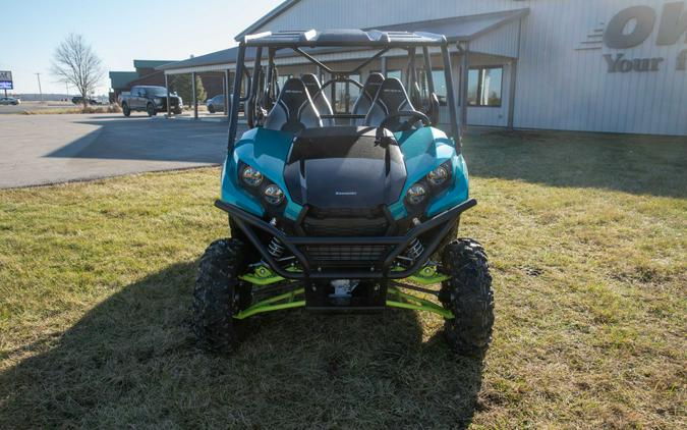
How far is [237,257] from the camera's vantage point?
9.38ft

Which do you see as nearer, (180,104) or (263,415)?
(263,415)

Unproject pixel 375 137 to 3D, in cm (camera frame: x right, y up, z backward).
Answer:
(19, 47, -303)

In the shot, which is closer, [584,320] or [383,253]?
[383,253]

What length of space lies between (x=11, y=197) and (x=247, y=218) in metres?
5.80

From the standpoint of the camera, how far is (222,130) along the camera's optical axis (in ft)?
63.6

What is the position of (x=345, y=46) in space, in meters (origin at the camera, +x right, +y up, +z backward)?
(0.01, 1.11, -3.33)

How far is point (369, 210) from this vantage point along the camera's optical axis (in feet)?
8.43

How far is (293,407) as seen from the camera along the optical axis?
2.46 metres

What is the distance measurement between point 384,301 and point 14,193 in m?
6.59

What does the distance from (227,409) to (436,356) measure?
1.20 meters

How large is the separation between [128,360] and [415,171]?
6.34 ft

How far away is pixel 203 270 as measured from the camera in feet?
9.15

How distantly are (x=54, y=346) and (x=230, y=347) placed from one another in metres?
1.09

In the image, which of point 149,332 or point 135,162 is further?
point 135,162

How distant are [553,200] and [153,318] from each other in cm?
536

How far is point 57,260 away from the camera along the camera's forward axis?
14.6ft

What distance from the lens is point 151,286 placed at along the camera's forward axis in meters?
3.91

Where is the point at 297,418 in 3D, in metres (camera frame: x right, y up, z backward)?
(-0.22, -0.95, -2.38)

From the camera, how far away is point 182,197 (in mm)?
7016

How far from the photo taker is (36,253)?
15.2ft

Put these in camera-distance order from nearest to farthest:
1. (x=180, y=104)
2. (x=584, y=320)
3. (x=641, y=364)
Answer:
(x=641, y=364) → (x=584, y=320) → (x=180, y=104)

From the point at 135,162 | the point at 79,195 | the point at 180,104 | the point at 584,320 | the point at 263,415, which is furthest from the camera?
the point at 180,104
